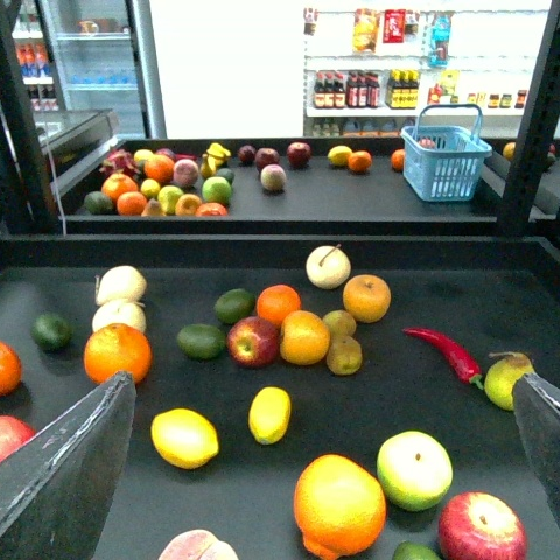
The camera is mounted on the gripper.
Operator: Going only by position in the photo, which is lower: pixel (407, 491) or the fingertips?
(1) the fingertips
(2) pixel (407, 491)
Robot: 2
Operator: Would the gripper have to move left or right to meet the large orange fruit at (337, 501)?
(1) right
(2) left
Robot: 1
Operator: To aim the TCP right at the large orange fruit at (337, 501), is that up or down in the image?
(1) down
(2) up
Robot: 1
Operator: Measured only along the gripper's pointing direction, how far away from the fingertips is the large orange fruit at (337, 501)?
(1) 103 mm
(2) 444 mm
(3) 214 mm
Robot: 3
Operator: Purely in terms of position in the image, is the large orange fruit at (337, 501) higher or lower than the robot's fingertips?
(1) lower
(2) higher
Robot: 1
